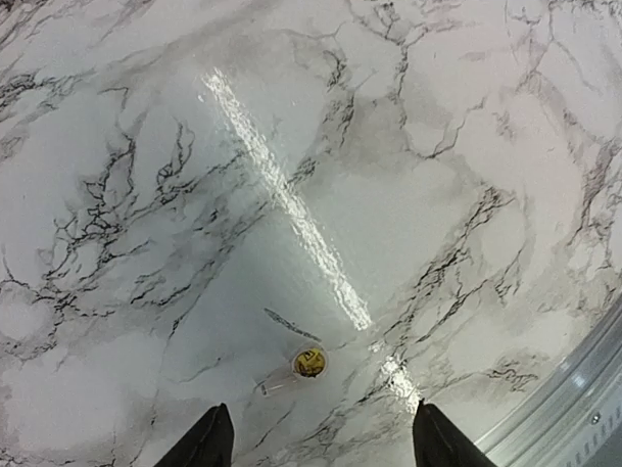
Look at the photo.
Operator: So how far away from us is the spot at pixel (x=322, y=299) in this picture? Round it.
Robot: I'd estimate 15 centimeters.
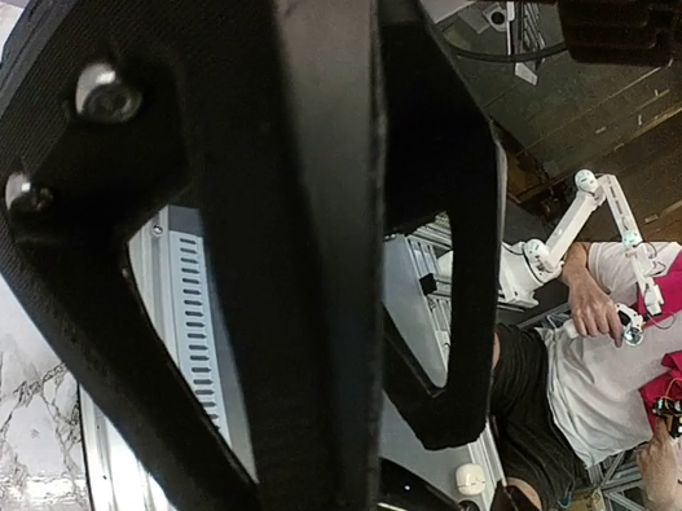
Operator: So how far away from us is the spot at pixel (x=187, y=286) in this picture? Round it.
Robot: I'd estimate 39 centimeters.
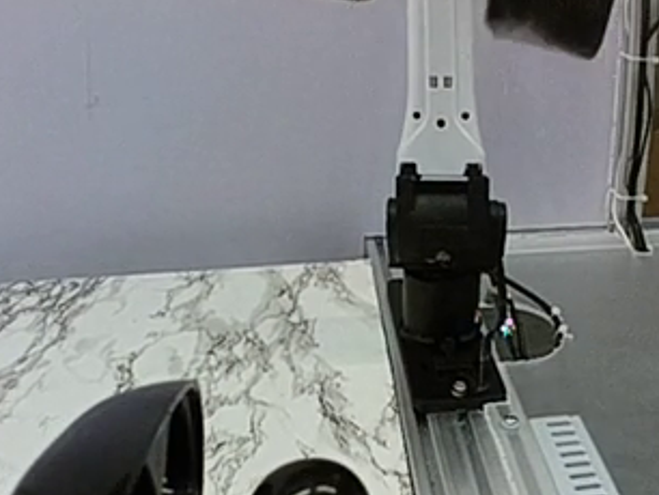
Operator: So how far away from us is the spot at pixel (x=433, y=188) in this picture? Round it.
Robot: I'd estimate 51 centimeters.
